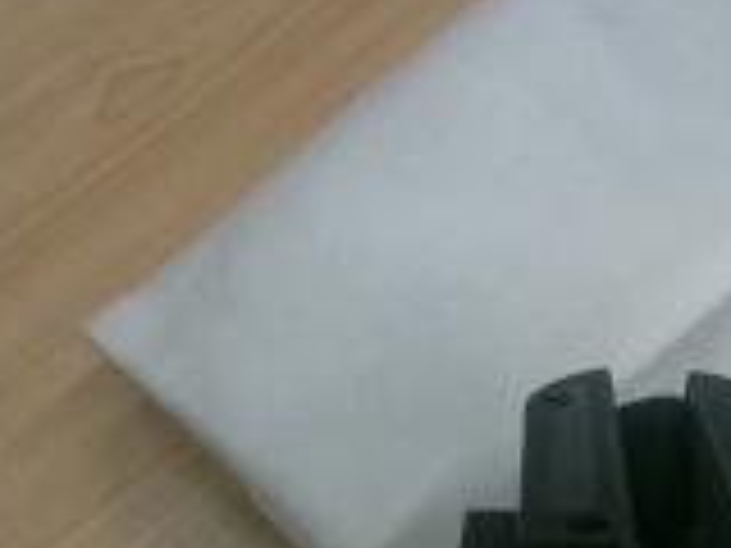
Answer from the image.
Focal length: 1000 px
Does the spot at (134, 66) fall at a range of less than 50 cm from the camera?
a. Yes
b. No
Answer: a. Yes
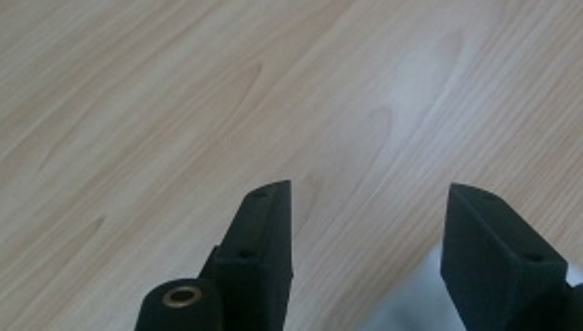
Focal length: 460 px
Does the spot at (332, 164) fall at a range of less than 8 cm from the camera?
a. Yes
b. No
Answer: b. No
